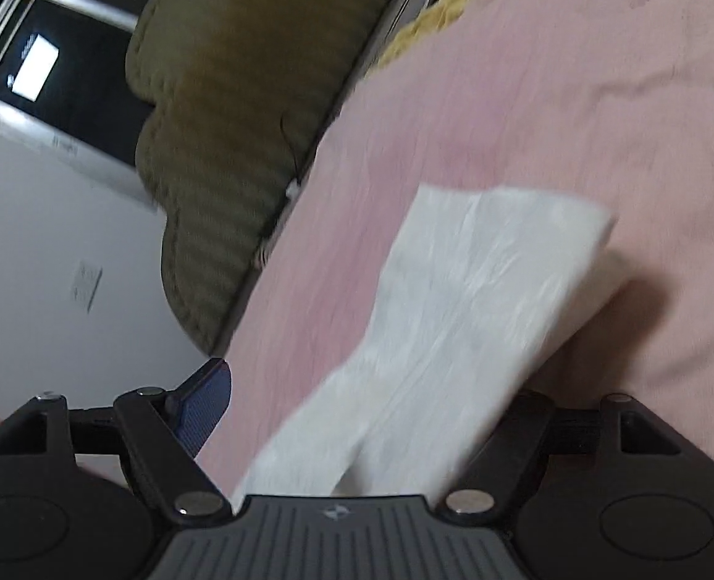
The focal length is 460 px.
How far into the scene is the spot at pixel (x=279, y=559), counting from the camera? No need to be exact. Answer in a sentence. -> In camera coordinates, the spot at pixel (x=279, y=559) has a depth of 5 centimetres.
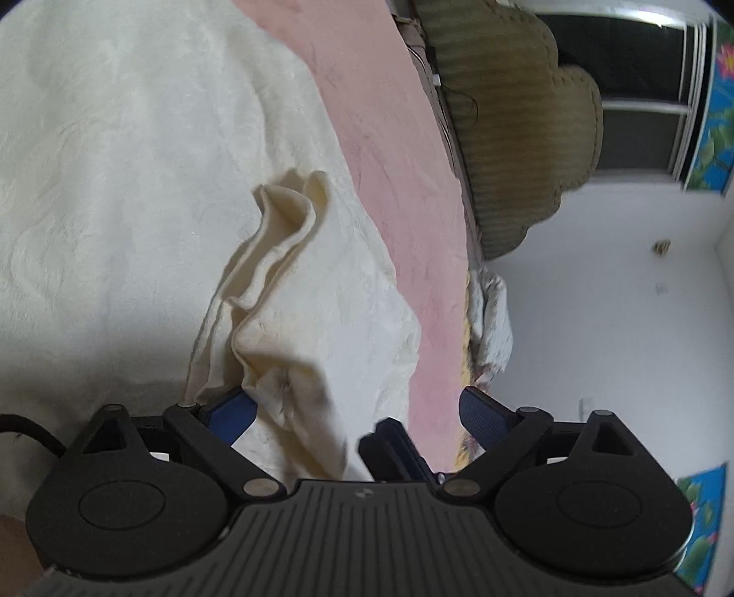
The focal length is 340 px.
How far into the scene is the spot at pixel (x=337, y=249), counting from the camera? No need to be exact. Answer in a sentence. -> In camera coordinates, the spot at pixel (x=337, y=249) has a depth of 19 centimetres.
